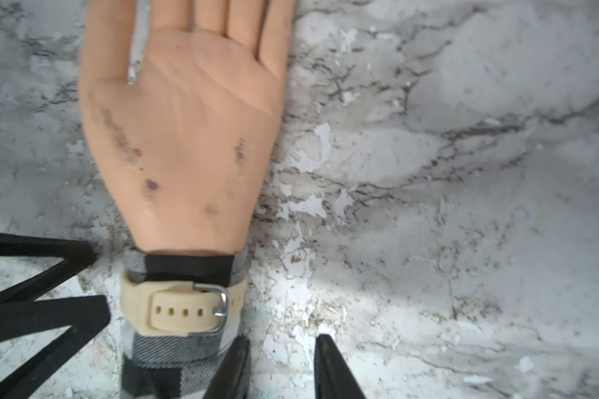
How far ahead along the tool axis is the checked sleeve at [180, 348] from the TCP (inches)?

Estimated 0.4 inches.

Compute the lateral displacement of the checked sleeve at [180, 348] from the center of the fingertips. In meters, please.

For the checked sleeve at [180, 348]: 0.041 meters to the left.

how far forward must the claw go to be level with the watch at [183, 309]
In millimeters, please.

Roughly 15 millimeters.

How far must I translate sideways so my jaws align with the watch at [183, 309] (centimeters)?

Close to 3.9 centimeters to the left.

